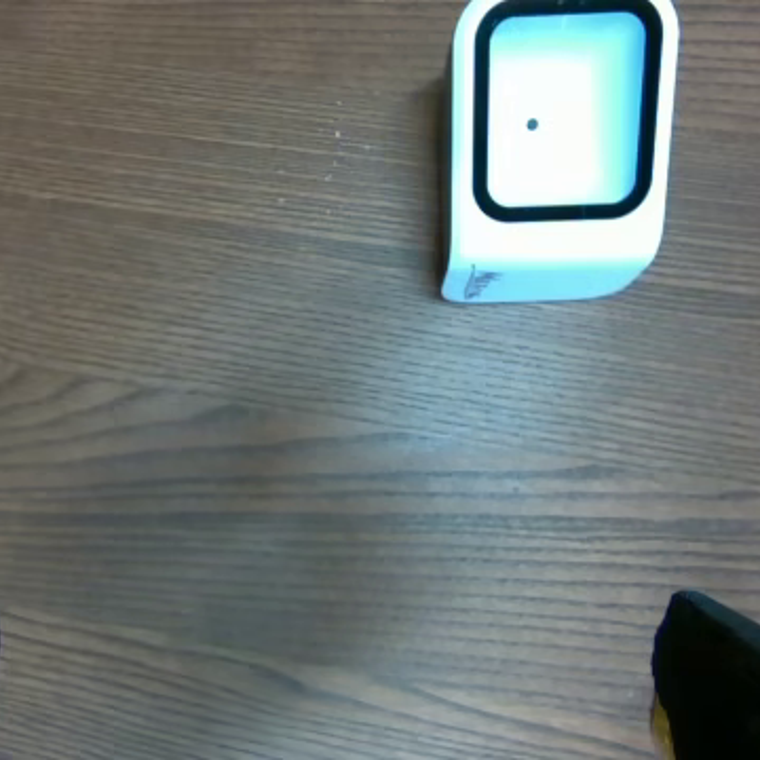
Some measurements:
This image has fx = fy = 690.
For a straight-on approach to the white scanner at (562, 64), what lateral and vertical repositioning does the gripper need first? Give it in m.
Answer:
right by 0.095, then up by 0.066
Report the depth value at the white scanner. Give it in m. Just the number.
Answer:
0.266
